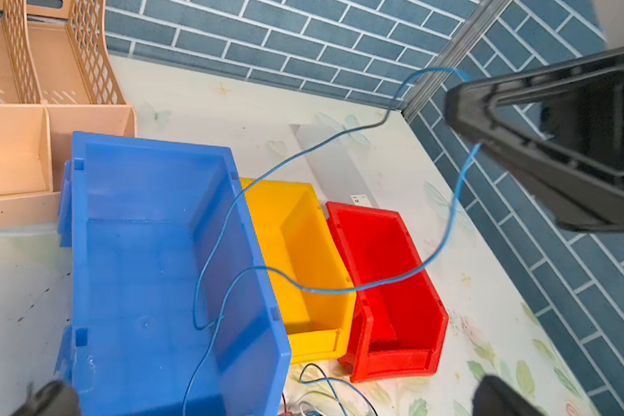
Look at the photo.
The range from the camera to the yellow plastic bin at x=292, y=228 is 50.9 centimetres.
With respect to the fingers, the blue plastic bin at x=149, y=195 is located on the left.
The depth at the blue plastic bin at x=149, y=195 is 42.1 centimetres.
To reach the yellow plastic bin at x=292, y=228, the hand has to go right.
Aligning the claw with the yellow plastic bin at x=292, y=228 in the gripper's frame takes 2.4 centimetres to the right and 22.2 centimetres down.
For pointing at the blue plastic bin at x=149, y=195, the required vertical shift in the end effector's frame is down.
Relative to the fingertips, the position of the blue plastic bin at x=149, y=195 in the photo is higher.
